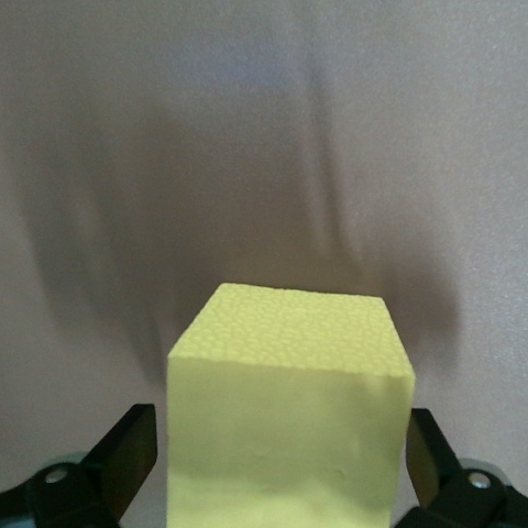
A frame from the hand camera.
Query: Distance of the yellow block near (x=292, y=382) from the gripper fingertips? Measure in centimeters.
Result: 7.0 cm.
